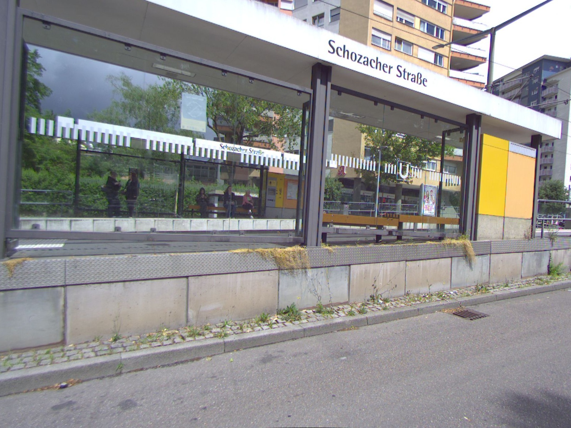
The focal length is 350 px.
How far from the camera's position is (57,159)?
3050cm

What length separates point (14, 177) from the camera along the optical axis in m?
4.16

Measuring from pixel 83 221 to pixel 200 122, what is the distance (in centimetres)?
897

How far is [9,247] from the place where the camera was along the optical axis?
169 inches

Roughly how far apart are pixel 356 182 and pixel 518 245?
87.5 ft

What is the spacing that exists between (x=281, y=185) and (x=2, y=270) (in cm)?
1372

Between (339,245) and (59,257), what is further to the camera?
(339,245)

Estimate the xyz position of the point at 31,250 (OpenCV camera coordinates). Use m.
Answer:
(-2.84, 0.39, 4.17)

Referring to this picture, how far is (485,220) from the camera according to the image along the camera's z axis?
22.9ft

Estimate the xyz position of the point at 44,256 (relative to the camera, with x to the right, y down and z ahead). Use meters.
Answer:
(-2.37, 0.41, 3.66)

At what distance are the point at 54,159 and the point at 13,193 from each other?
3114 centimetres

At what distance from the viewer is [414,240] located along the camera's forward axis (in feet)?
19.7

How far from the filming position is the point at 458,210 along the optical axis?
6697mm

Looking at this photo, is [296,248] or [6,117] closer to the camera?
[6,117]

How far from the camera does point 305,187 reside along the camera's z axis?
504 centimetres

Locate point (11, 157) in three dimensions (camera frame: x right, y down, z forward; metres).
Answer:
(-2.96, -0.59, 4.06)

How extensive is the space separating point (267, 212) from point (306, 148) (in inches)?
460

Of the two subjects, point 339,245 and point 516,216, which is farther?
point 516,216

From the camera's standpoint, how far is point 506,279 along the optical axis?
23.1 feet

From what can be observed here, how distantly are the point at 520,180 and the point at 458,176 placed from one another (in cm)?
171

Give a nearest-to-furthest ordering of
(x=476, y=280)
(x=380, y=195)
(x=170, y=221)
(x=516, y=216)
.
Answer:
(x=476, y=280) → (x=516, y=216) → (x=170, y=221) → (x=380, y=195)

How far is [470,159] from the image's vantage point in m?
6.71

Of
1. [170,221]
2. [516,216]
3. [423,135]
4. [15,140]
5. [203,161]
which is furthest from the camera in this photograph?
[203,161]
